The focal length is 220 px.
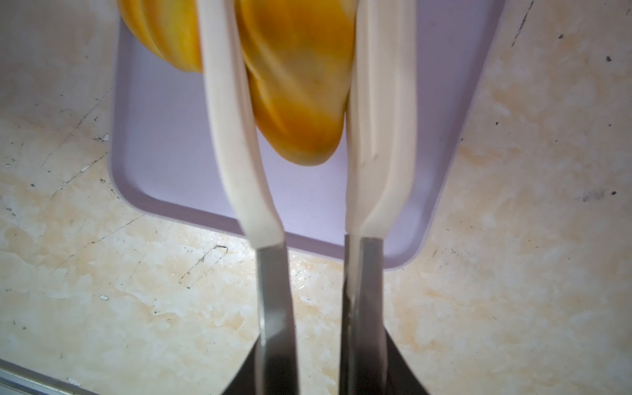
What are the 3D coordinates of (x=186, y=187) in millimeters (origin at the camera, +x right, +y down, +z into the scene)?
(-115, -4, 190)

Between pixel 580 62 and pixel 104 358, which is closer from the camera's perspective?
pixel 580 62

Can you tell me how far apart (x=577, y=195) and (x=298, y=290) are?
27.6cm

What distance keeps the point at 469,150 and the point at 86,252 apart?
14.01 inches

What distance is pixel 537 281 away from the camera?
0.728ft

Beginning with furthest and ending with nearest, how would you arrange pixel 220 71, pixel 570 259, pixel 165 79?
pixel 570 259
pixel 165 79
pixel 220 71

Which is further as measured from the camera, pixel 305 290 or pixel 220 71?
pixel 305 290

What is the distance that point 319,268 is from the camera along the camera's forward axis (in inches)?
8.33

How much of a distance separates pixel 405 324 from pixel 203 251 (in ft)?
0.69

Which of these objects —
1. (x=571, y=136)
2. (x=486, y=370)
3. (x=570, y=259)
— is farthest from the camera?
(x=486, y=370)

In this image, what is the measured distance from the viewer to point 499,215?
20.7 centimetres

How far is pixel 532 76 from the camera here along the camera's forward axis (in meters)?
0.18

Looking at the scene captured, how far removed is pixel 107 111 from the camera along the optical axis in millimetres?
179

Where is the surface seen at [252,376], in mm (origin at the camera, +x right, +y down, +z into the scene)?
(-19, 48, 61)

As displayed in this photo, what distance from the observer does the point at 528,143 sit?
0.20 meters

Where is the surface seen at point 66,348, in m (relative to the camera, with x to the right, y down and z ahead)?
(-0.253, 0.145, 0.220)

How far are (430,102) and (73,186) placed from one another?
12.17 inches

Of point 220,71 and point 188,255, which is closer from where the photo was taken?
point 220,71

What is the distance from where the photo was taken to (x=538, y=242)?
0.21m

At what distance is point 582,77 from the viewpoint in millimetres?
186

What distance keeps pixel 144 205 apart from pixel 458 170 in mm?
271

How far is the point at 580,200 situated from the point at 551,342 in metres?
0.15

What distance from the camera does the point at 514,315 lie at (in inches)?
9.00
